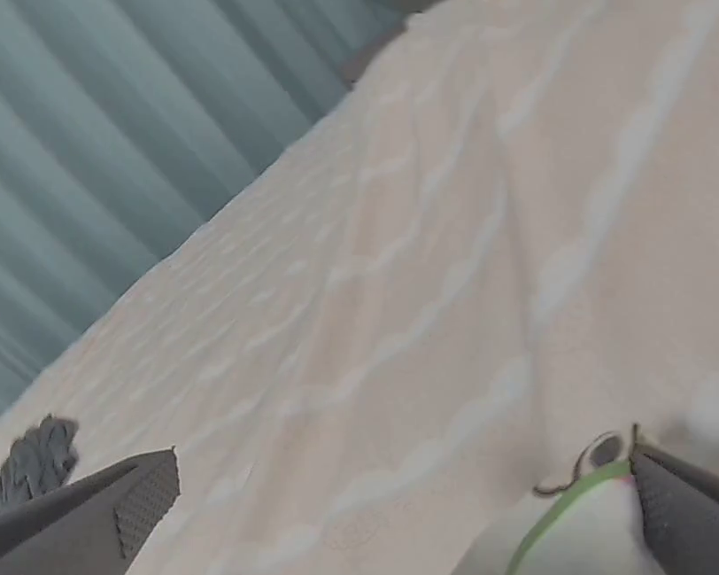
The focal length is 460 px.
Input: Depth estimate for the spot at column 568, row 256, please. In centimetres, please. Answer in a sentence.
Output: From where the picture was taken, the spot at column 568, row 256 is about 16.8 cm away.
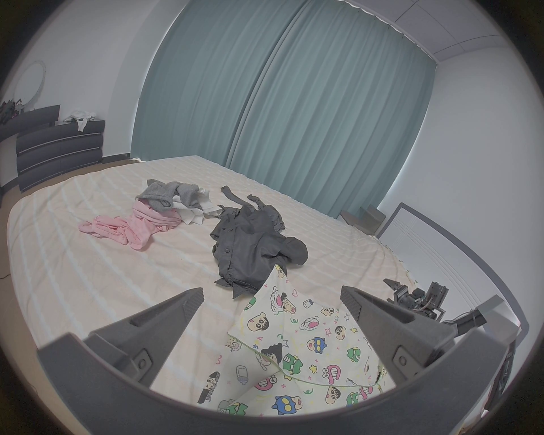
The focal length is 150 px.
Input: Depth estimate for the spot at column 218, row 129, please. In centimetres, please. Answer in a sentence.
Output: From where the picture was taken, the spot at column 218, row 129 is about 132.8 cm away.
